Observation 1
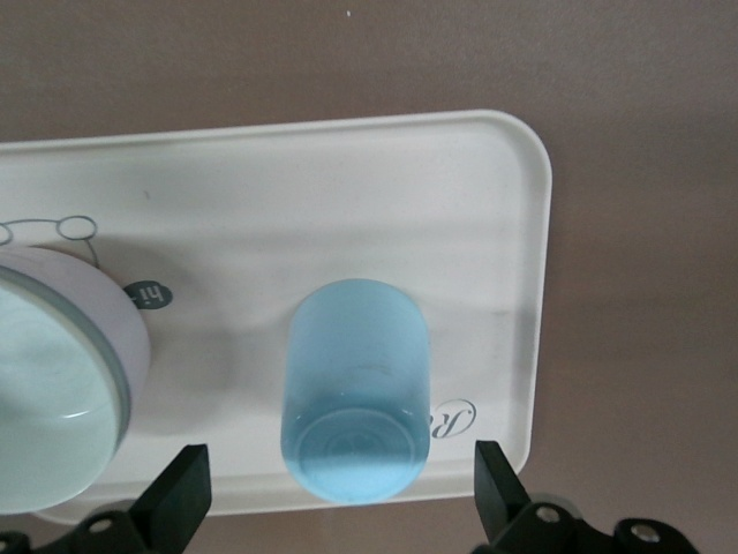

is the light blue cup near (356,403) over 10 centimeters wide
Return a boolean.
False

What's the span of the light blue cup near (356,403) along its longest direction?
I'd say 10.2 centimeters.

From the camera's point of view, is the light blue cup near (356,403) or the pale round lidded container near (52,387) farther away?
That's the pale round lidded container.

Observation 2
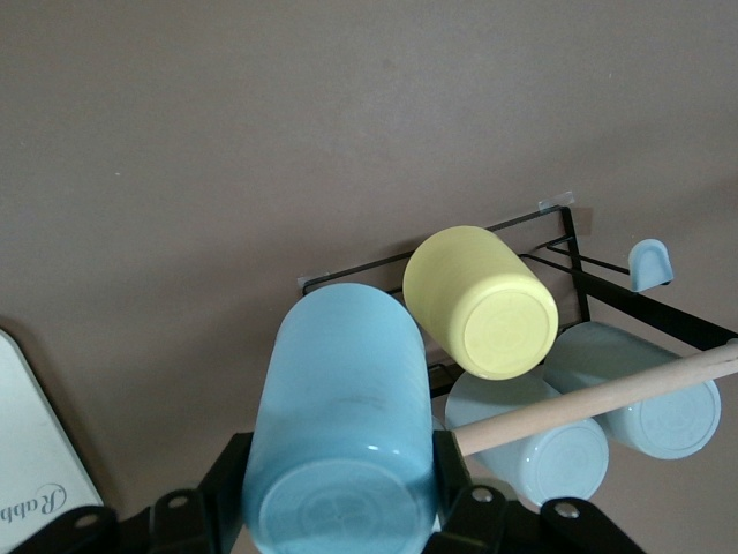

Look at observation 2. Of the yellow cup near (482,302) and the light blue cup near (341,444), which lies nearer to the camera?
That would be the light blue cup.

